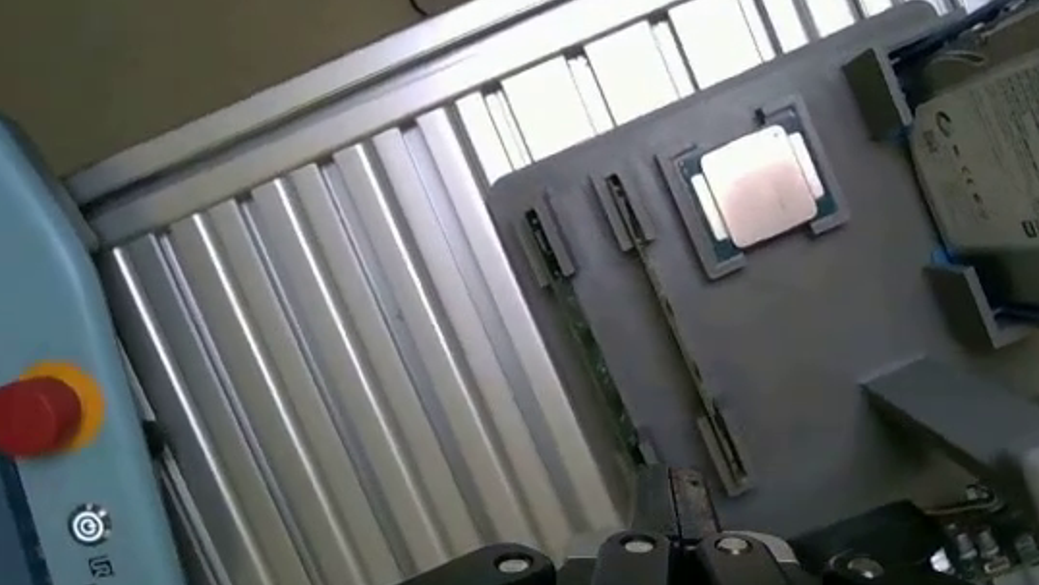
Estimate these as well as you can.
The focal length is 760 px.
Prompt: Range to the square silver processor chip?
Response: 0.311 m.

Prompt: Before I do anything, I need to know how wide the square silver processor chip is.
Response: 0.049 m.

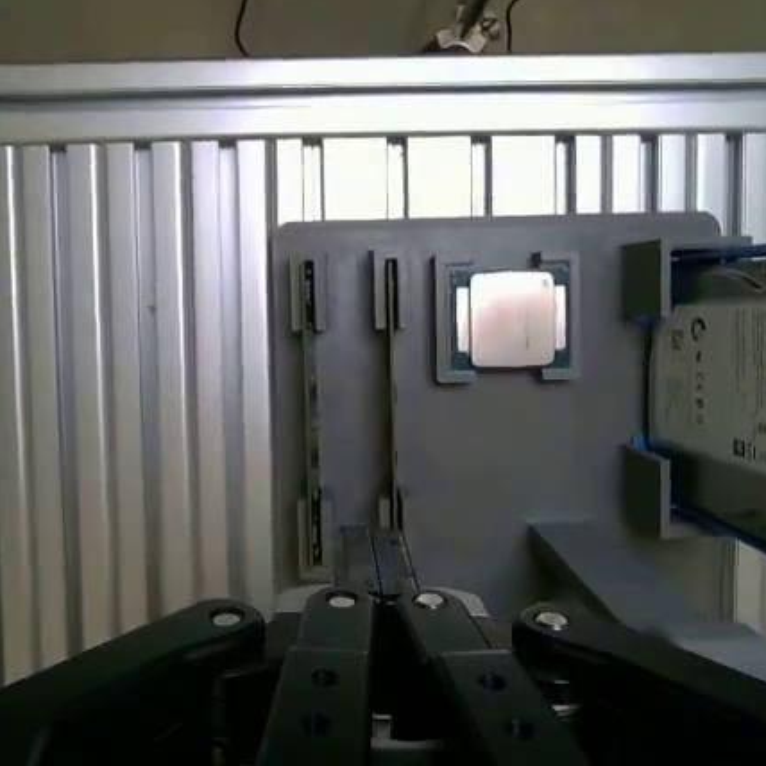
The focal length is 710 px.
Prompt: Range to the square silver processor chip?
Response: 0.312 m.

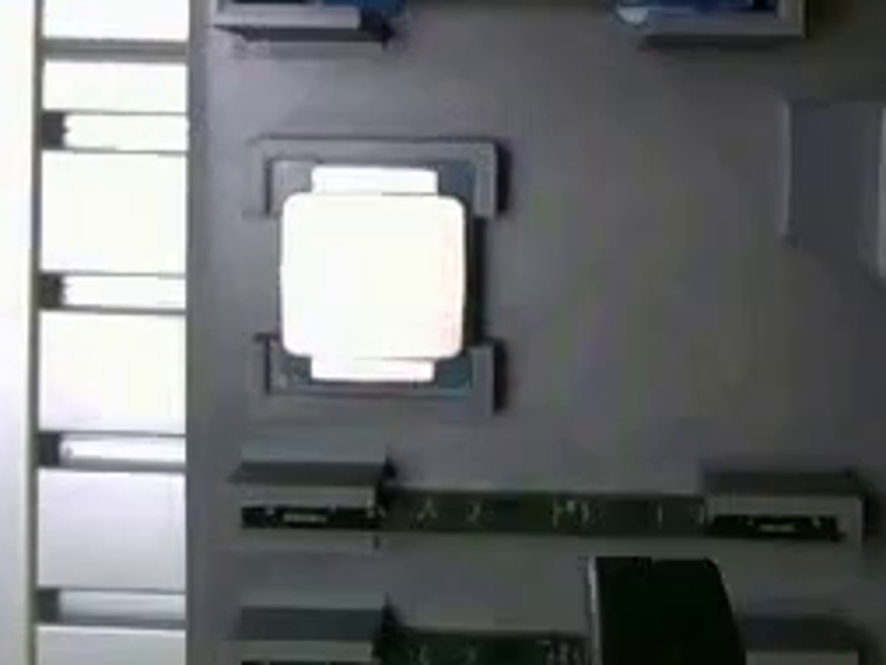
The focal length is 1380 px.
Prompt: Range to the square silver processor chip at (376, 281)?
Response: 0.316 m.

